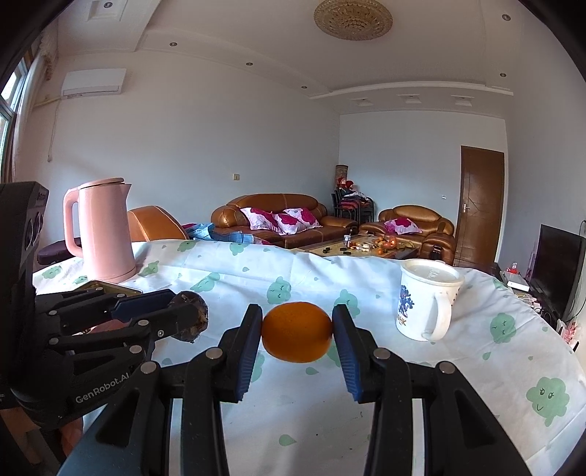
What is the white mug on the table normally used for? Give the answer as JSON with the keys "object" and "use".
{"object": "white mug", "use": "holding drinks"}

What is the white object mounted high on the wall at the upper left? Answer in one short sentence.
It is an air conditioner.

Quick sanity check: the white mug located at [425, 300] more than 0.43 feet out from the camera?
Yes.

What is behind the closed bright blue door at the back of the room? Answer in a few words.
The door is brown, not blue.

